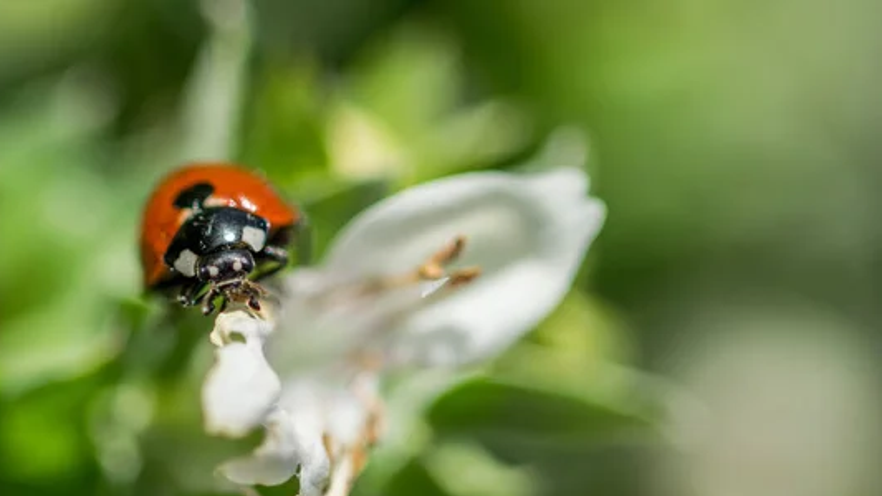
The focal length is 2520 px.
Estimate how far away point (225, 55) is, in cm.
9.2
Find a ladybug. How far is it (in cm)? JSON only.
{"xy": [214, 233], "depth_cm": 8.4}
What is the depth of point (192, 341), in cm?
8.9
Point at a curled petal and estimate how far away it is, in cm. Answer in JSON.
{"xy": [497, 245], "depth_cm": 8.7}
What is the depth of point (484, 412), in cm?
9.2
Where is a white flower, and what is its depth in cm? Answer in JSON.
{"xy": [391, 321], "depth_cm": 8.8}
